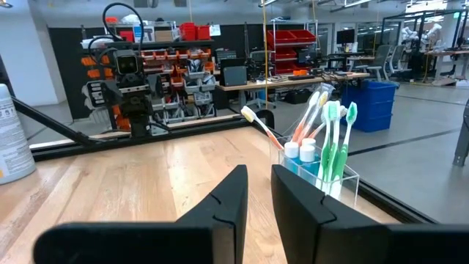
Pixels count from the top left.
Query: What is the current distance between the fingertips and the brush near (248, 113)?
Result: approximately 0.354 meters
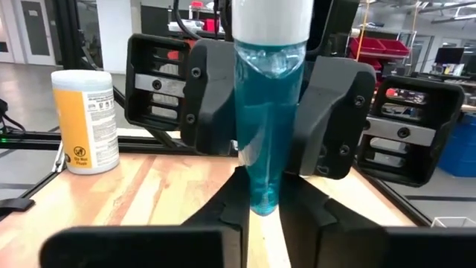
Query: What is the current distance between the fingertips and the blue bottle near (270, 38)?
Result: approximately 0.061 meters
